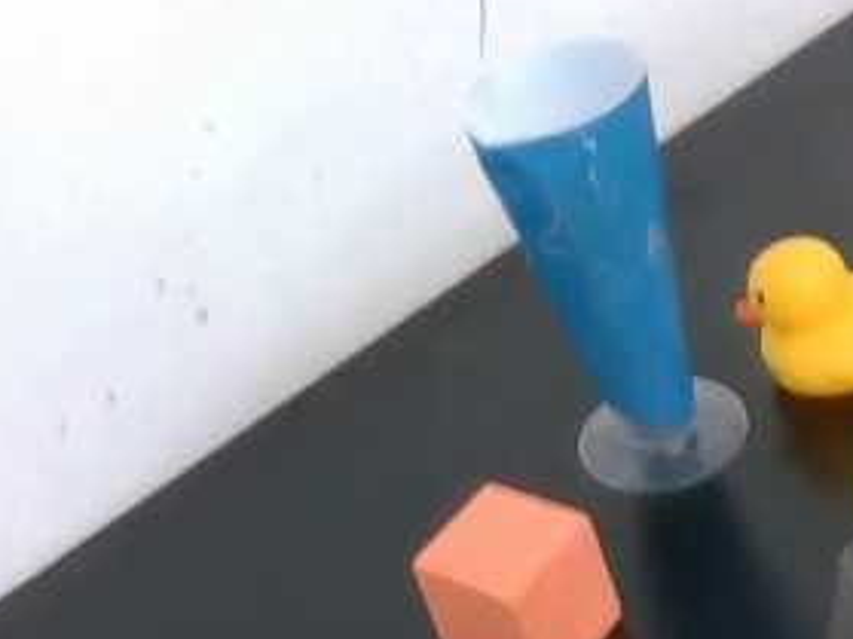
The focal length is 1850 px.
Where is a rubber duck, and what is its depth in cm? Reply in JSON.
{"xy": [845, 331], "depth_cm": 57.3}
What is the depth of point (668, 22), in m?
0.772
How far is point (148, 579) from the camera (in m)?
0.628
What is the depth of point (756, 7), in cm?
79.9
